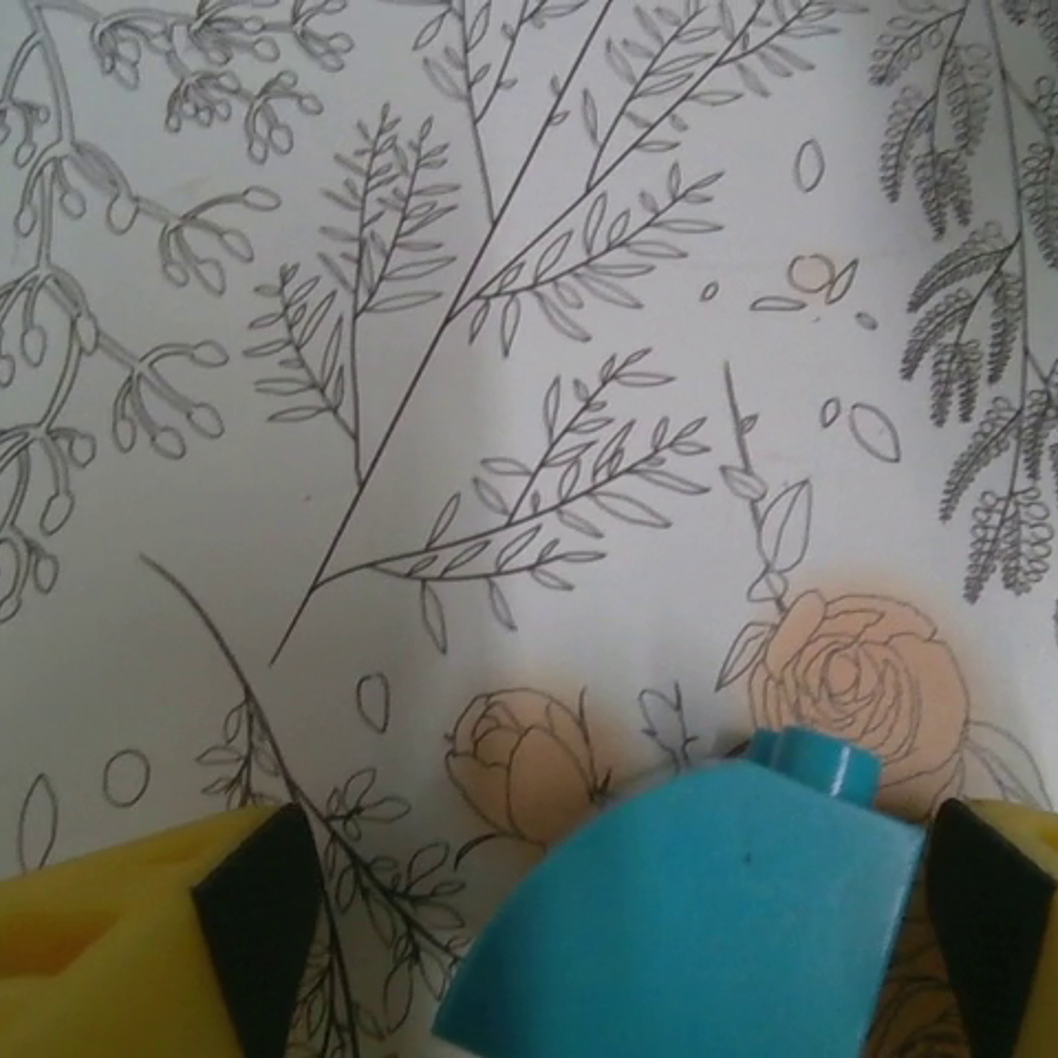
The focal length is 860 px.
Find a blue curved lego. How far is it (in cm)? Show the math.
Pixel: (708, 915)
Endpoints: (508, 905), (907, 905)
Size in pixels = 907 − 508 = 399 px
True size ≈ 3.2 cm
Depth = focal length × true size / size in pixels = 860 × 3.2 / 399 = 6.9 cm
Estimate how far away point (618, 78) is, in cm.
12.2
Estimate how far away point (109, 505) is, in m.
0.109
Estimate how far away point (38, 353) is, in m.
0.114
